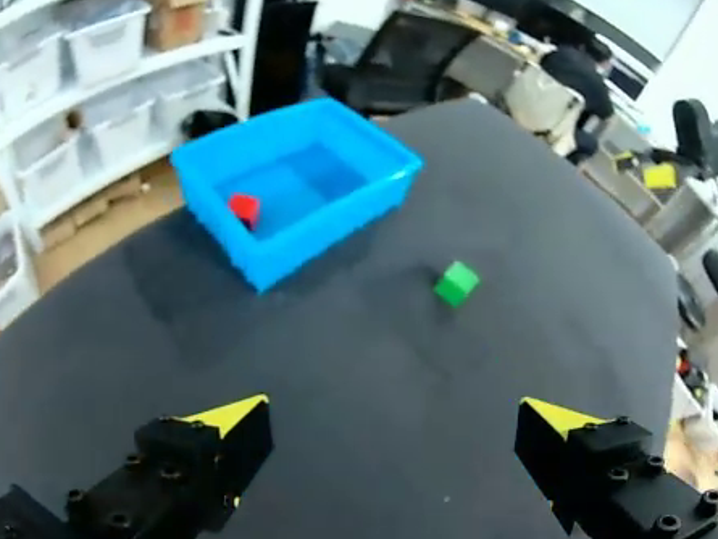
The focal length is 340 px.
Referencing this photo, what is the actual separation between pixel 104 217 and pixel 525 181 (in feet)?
4.99

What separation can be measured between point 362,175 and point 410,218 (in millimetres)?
89

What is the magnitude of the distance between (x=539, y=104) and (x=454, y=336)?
1.85 m

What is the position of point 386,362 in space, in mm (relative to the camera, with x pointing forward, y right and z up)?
(296, 24, -83)

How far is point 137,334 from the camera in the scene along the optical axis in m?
0.25

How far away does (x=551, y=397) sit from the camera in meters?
0.31

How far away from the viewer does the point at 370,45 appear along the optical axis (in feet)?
3.40

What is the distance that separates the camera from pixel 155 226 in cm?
32.6

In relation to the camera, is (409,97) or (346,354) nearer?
(346,354)

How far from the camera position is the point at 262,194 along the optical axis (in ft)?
1.25

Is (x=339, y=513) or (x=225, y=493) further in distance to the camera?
(x=339, y=513)

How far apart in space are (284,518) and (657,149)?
24.38 inches

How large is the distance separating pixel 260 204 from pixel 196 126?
1.17m

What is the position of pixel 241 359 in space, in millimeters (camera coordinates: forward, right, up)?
(267, -100, -74)

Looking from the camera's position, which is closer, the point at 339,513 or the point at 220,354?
the point at 339,513

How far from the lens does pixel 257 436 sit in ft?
0.35

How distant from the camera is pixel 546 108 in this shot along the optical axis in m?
1.56

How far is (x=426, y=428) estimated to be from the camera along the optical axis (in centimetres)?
26.6

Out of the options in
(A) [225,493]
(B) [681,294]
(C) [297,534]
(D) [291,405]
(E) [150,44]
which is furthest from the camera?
(B) [681,294]

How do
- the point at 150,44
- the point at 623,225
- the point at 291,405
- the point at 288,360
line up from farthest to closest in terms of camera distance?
the point at 150,44 > the point at 623,225 > the point at 288,360 > the point at 291,405

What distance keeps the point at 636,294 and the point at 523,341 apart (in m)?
0.33

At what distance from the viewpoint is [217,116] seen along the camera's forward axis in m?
1.26

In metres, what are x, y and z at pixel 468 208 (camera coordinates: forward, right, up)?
(0.461, 0.155, 0.087)
